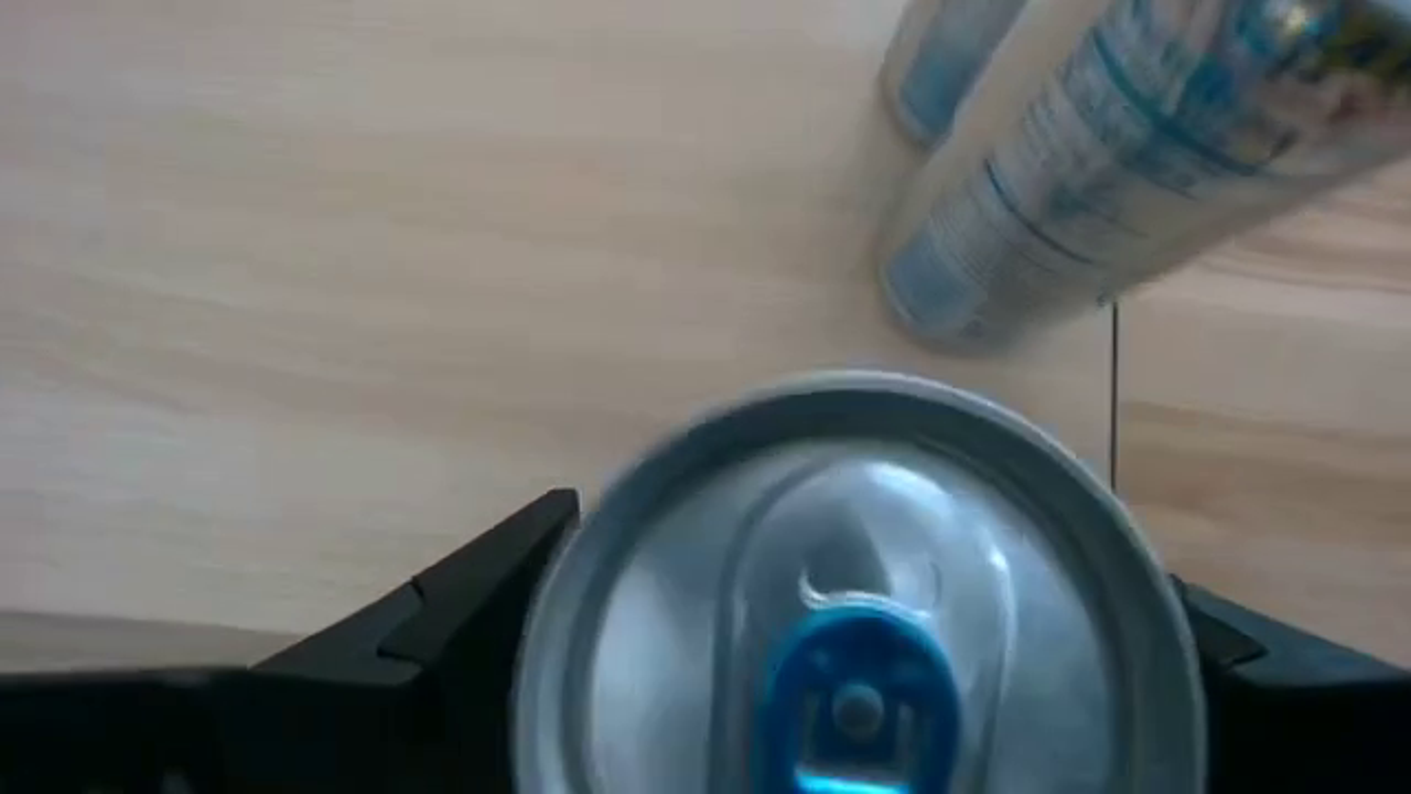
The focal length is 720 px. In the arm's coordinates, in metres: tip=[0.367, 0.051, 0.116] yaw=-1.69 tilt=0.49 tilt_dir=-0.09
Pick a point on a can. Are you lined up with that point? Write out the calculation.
Can: at (874, 543)
Where the gripper would land: (787, 519)
Error right in the picture ≈ 0.004 m
Error up in the picture ≈ 0.000 m
Picture right, in the arm's axes = (cos(yaw), sin(yaw)) = (cos(-1.69), sin(-1.69)) = (-0.119, -0.993)
Picture up, in the arm's axes = (-sin(yaw), cos(yaw)) = (0.993, -0.119)
Move = error right × picture right + error up × picture up = 0.004 × (-0.119, -0.993) + 0.000 × (0.993, -0.119) = (0.000, -0.004) m
Goal = tip + move = (0.367, 0.051) + (0.000, -0.004) = (0.367, 0.047) m
Length of the move = √(0.000² + (-0.004)²) = 0.004 m
Lined up (within 0.02 m)? 0.004 < 0.02, so yes
